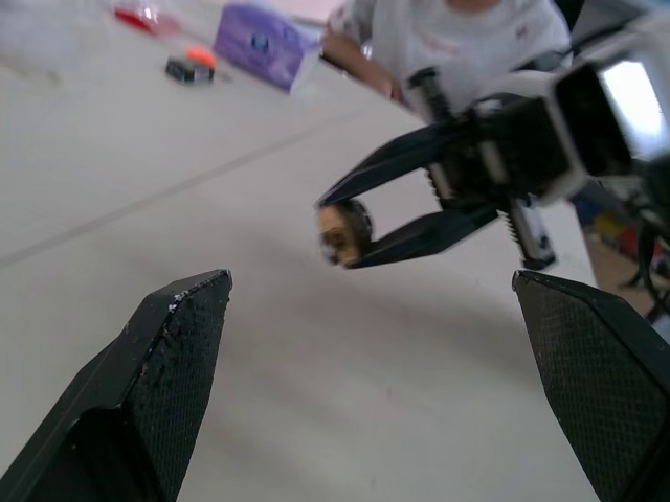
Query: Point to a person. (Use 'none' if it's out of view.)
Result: (x=450, y=41)
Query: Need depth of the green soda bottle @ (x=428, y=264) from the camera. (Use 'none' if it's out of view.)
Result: none
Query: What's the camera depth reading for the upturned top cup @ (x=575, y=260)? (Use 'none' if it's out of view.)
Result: none
